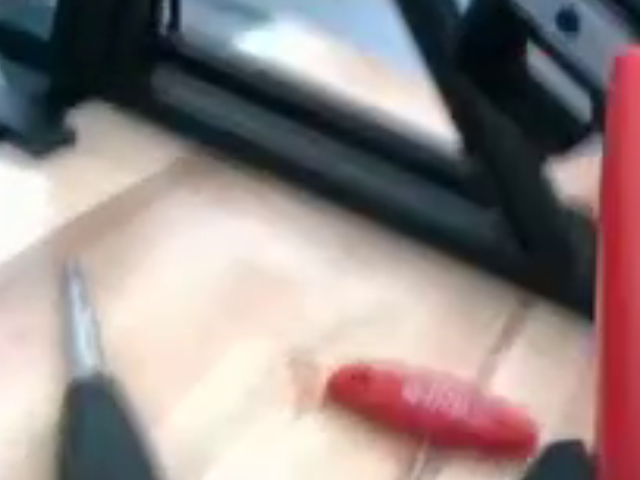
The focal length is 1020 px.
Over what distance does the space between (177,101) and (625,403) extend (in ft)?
1.430

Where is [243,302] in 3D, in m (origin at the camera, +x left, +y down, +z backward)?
(0.027, 0.025, -0.409)

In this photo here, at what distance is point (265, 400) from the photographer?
0.364 metres

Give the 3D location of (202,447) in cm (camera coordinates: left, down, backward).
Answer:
(3.5, 6.7, -33.9)

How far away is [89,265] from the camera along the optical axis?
1.338ft

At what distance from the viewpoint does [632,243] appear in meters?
0.086

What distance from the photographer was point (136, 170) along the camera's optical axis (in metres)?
0.473

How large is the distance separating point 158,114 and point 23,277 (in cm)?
13.4

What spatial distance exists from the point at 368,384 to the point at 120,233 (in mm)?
124

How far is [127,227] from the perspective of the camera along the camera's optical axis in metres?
0.435

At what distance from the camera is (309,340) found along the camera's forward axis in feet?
1.299

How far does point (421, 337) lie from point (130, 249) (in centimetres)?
11.7

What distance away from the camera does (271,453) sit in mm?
342

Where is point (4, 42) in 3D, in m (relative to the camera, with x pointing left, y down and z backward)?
(0.134, -0.086, -0.511)

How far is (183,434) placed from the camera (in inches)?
13.47

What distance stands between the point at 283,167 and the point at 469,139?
0.090m

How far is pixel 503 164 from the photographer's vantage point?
44.2 cm

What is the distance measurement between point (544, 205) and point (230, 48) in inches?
7.74
